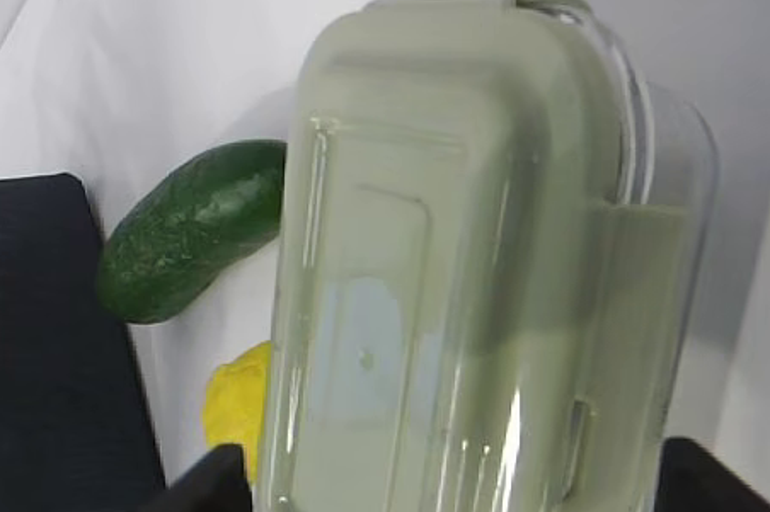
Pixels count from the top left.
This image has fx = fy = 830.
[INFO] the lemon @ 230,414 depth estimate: 261 mm.
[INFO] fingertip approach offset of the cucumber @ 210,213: 186 mm.
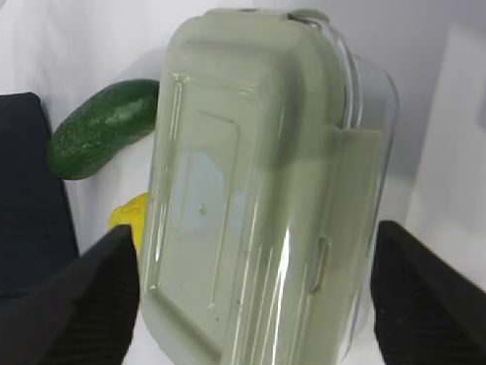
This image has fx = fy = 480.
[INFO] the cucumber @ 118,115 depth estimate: 297 mm.
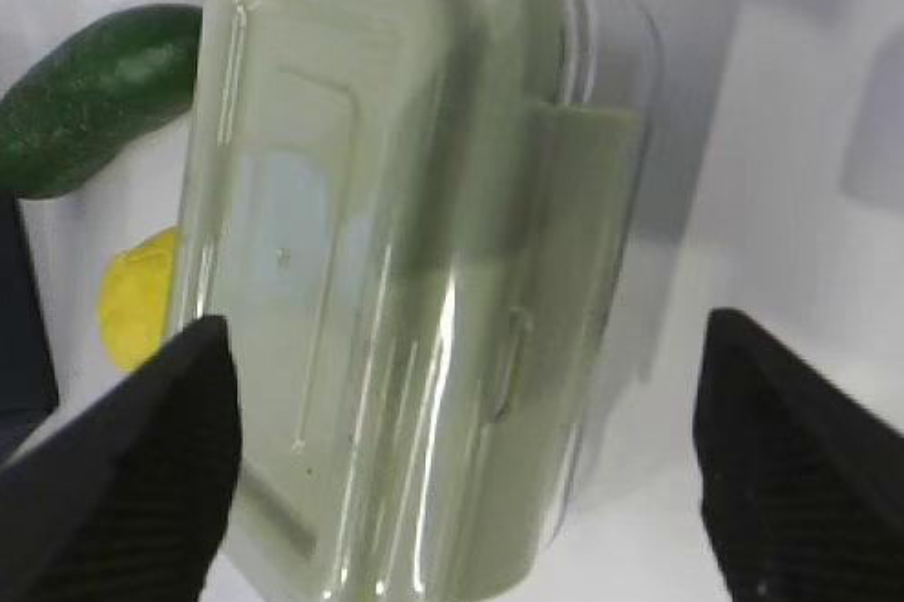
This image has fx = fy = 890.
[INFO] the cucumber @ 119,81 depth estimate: 284 mm.
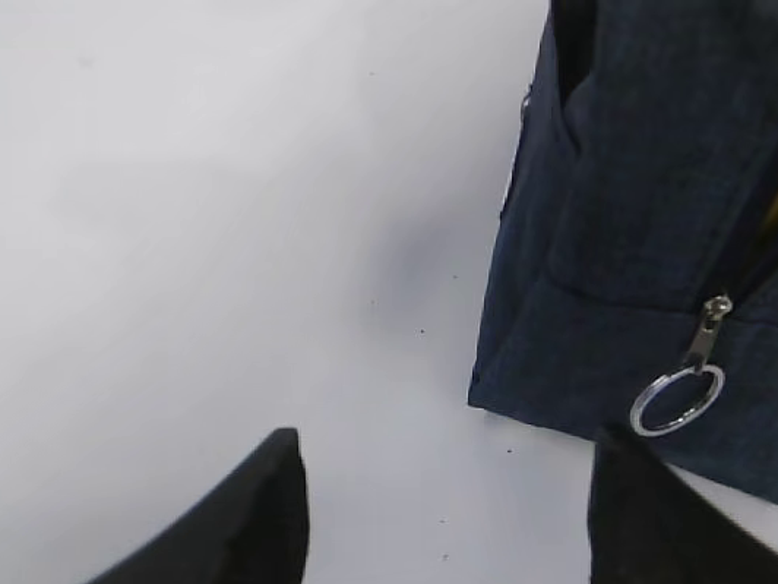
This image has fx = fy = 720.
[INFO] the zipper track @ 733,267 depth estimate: 183 mm.
